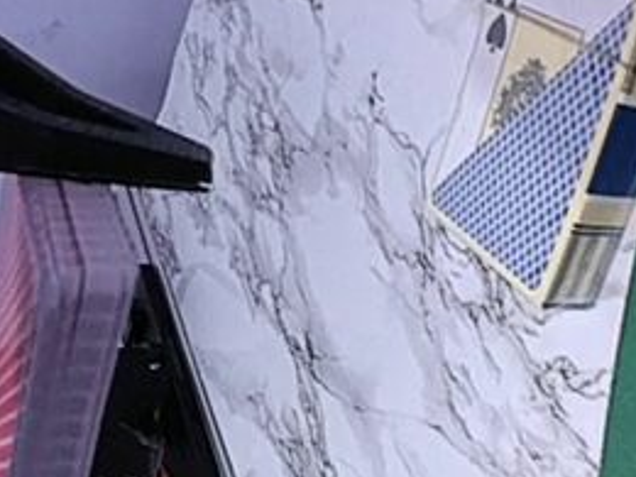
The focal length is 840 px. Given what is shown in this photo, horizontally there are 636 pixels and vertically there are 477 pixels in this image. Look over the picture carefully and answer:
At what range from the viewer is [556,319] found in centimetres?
24.4

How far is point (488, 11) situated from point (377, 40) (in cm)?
9.9

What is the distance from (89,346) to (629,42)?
0.15m

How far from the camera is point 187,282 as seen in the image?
20.69 inches

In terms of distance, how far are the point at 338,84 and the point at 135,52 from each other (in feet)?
0.95

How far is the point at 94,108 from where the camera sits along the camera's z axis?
0.16 m

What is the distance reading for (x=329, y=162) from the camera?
37.2 centimetres

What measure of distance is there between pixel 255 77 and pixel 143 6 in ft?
0.61

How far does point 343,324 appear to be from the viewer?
1.159 ft

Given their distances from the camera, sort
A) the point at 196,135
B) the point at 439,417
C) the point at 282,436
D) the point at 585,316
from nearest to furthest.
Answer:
the point at 585,316 → the point at 439,417 → the point at 282,436 → the point at 196,135

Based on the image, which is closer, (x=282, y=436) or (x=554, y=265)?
(x=554, y=265)

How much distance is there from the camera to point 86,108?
0.519ft

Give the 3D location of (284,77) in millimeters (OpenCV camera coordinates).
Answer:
(-16, -80, 414)

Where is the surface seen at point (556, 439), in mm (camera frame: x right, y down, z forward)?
(71, 59, 239)

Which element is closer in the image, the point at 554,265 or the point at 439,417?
the point at 554,265

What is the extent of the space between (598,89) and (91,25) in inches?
18.06

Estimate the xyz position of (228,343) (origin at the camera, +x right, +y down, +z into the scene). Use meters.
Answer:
(-0.048, 0.058, 0.460)

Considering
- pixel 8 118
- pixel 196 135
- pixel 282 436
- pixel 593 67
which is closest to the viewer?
pixel 8 118

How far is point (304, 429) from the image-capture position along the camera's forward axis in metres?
0.38

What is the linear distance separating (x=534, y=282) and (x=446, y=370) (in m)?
0.07

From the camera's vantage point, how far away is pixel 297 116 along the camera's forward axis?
402mm

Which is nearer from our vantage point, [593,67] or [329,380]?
[593,67]

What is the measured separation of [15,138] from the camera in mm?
132
